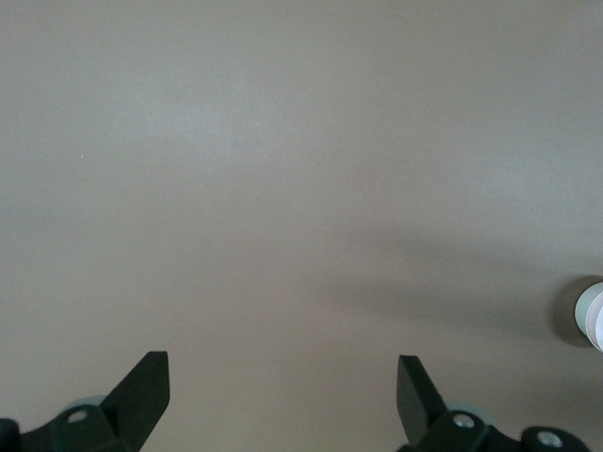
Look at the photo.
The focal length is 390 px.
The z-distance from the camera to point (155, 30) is 596 millimetres.
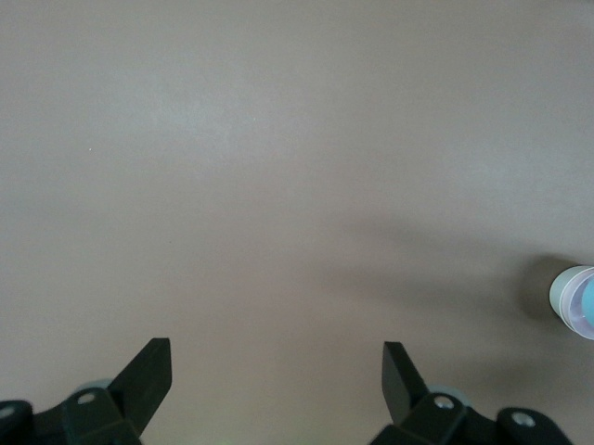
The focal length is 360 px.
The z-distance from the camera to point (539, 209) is 596 millimetres.
